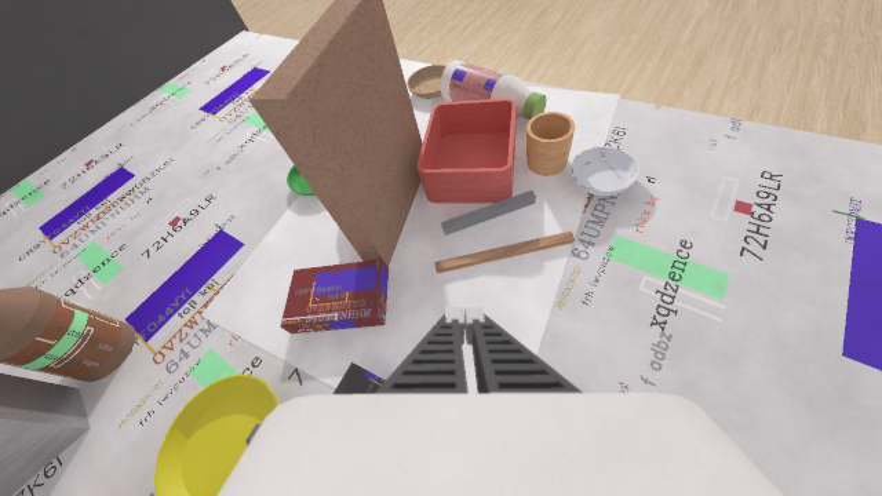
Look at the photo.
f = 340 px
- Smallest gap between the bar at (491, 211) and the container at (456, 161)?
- about 0.6 cm
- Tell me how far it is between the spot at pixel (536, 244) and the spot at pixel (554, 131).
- about 13.5 cm
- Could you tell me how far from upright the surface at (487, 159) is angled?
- about 90 degrees
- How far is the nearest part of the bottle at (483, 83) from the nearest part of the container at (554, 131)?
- about 2.9 cm
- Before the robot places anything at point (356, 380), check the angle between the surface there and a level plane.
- about 0 degrees
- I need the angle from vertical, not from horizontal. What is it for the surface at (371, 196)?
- about 0 degrees
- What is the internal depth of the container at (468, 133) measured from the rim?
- about 4.3 cm
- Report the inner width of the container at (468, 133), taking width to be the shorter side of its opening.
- about 8.7 cm
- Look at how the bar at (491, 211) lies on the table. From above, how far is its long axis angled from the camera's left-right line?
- about 17 degrees
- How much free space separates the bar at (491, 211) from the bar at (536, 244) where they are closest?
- about 3.3 cm
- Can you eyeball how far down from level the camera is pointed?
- about 55 degrees
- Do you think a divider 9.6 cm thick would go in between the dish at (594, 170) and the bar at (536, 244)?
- nope
